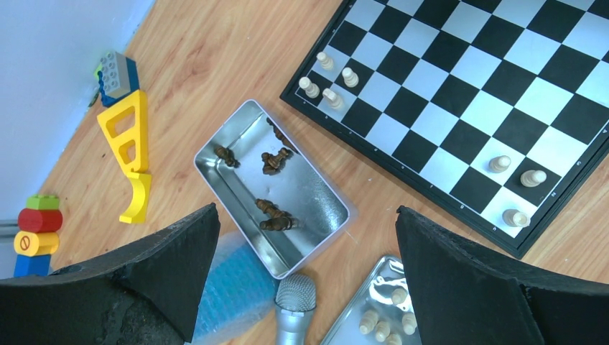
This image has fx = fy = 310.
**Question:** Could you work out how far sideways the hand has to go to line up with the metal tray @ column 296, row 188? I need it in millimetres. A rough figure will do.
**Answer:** left: 16 mm

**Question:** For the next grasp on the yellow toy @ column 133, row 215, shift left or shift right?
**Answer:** left

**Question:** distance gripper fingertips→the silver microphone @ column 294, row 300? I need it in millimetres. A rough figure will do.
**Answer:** 225 mm

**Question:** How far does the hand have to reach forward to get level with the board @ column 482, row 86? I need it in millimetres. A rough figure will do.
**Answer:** 190 mm

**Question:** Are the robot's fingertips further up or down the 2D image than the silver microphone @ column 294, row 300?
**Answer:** up

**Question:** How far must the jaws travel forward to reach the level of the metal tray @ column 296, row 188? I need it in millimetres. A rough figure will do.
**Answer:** 155 mm

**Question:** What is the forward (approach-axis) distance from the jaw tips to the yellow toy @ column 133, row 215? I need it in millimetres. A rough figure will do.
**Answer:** 160 mm

